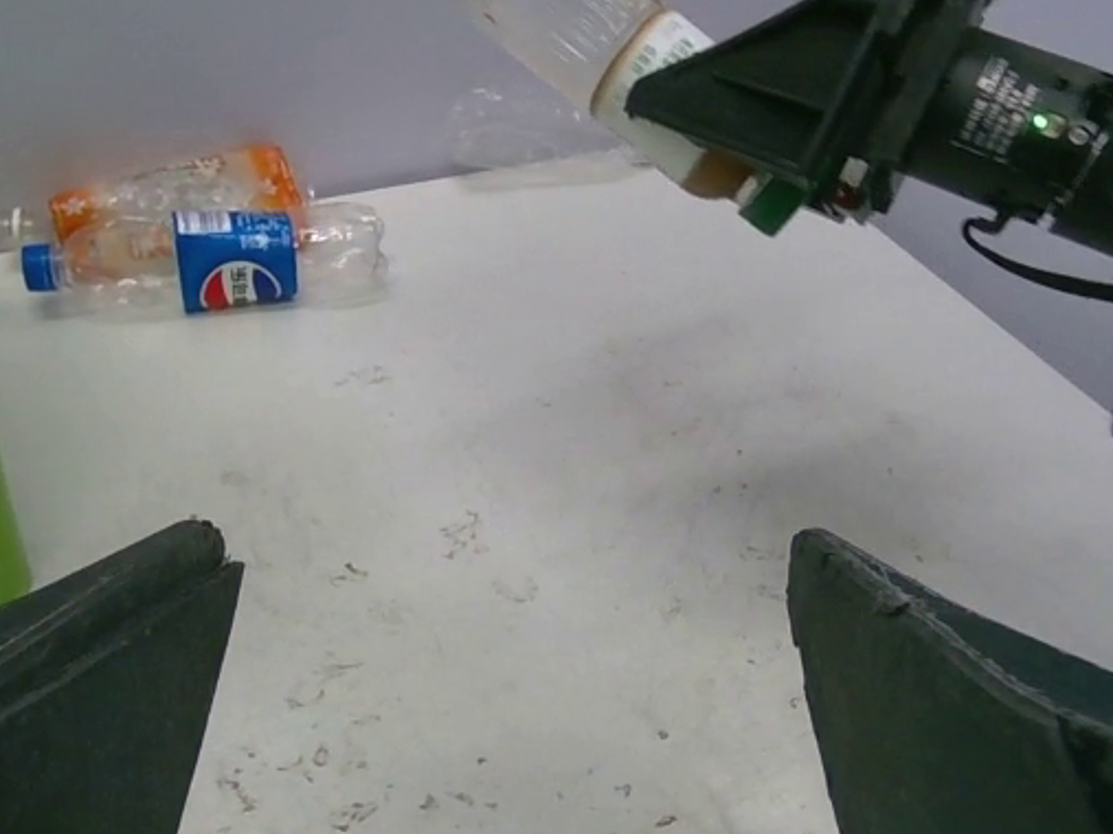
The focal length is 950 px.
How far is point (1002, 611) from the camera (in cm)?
57.5
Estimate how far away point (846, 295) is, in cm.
78.7
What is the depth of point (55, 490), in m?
0.53
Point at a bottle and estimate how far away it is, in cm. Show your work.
Pixel: (216, 257)
Endpoints: (23, 271), (380, 251)
Size in pixels = √((380 - 23)² + (271 - 251)²) = 358 px
True size ≈ 23.9 cm
Depth = focal length · true size / size in pixels = 950 · 23.9 / 358 = 63.4 cm
